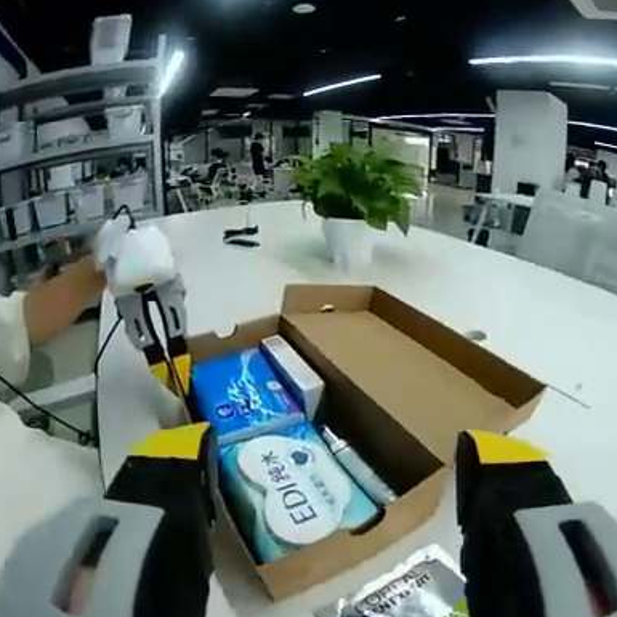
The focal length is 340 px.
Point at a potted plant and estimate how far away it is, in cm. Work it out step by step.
Location: (358, 188)
Edges: (322, 218), (414, 171)
Apparent span = √((414 - 322)² + (218 - 171)²) = 103 px
Real span ≈ 26.4 cm
Depth = focal length · real span / apparent span = 340 · 26.4 / 103 = 87.1 cm
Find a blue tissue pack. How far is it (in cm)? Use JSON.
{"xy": [244, 403], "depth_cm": 31.4}
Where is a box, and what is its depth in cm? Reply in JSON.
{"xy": [401, 411], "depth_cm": 27.2}
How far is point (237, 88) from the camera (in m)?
4.53
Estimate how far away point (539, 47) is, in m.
2.38
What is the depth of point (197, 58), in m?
3.32
